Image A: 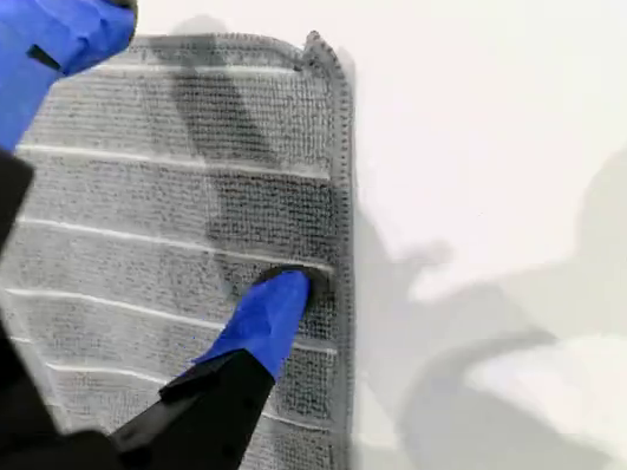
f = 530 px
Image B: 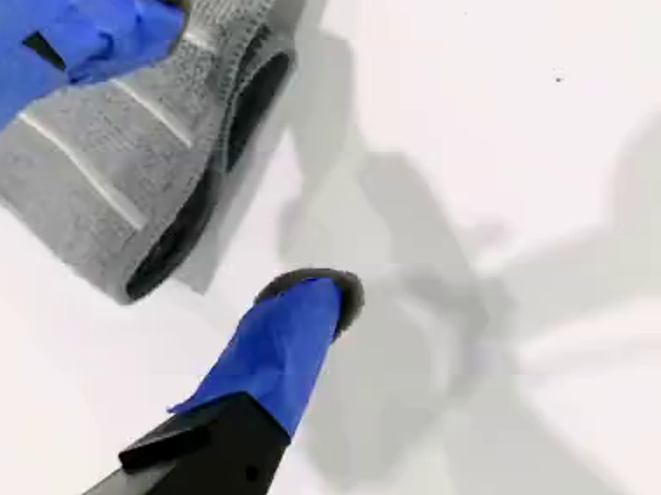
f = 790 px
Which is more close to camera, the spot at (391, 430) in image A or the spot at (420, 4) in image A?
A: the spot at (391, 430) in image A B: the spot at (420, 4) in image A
B
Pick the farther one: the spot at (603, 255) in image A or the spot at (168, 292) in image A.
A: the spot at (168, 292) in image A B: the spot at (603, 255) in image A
A
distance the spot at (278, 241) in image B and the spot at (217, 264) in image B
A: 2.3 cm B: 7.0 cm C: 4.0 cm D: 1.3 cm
A
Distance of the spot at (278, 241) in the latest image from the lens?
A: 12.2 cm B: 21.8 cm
B
